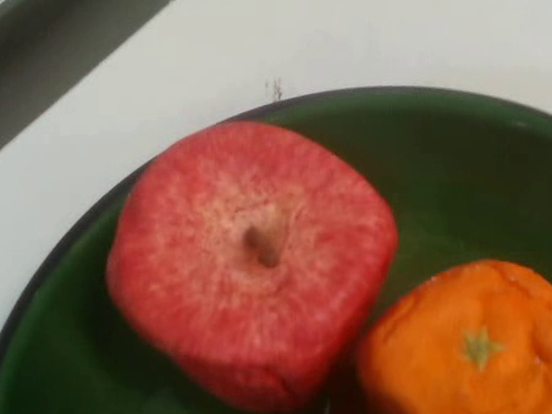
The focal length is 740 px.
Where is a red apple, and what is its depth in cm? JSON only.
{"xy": [248, 260], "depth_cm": 17.8}
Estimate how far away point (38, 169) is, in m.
0.248
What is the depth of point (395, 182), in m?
0.242
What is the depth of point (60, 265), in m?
0.197
